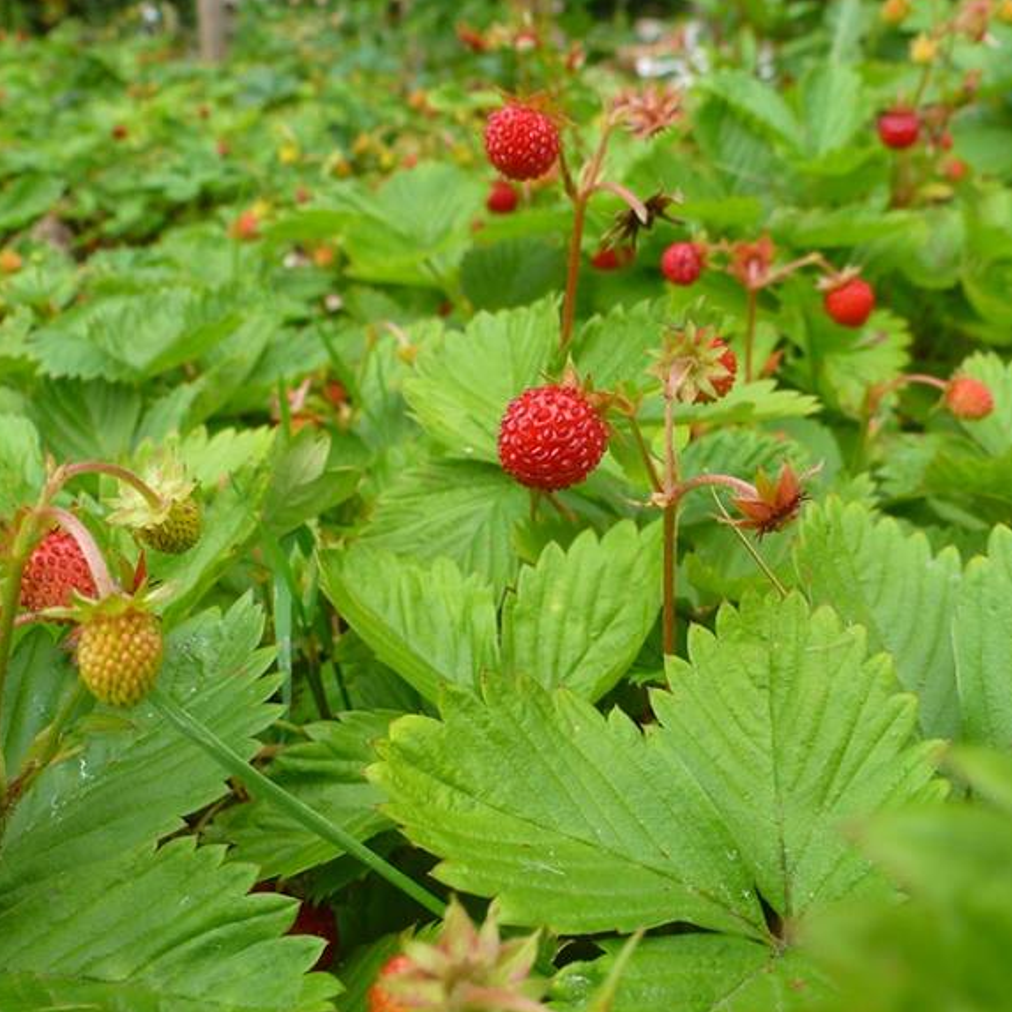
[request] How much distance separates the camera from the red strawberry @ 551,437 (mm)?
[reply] 187 mm.
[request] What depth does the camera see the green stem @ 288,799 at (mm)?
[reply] 154 mm.
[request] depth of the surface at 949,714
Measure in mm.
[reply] 187 mm.
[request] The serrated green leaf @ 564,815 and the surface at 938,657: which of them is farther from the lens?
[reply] The surface at 938,657.
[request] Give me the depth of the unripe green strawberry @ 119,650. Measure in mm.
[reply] 146 mm.
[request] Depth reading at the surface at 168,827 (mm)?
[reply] 165 mm.
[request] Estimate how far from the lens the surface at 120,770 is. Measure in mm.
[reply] 173 mm.
